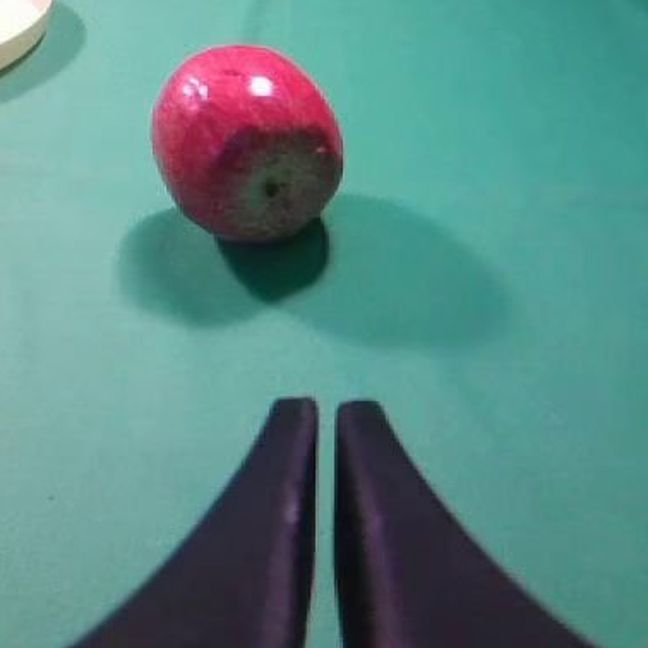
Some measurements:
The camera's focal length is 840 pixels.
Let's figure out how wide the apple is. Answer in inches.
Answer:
It measures about 2.8 inches.
